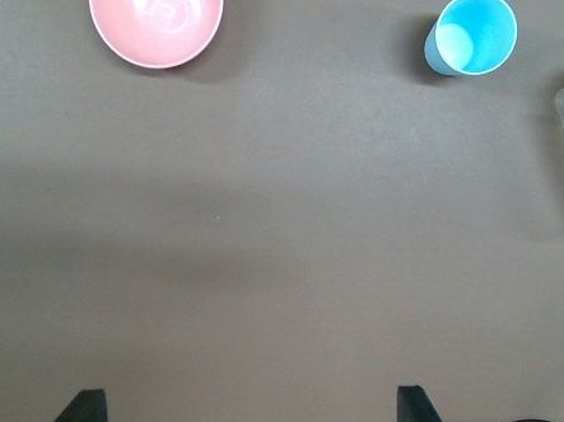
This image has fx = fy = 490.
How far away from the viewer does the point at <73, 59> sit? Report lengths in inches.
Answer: Somewhere near 22 inches.
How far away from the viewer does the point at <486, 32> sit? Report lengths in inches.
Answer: Somewhere near 20 inches.
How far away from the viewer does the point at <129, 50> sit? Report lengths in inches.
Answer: Somewhere near 21 inches.
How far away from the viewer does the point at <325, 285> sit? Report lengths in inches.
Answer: Somewhere near 23 inches.
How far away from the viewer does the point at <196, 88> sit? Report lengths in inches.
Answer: Somewhere near 22 inches.
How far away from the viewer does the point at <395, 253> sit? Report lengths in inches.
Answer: Somewhere near 23 inches.
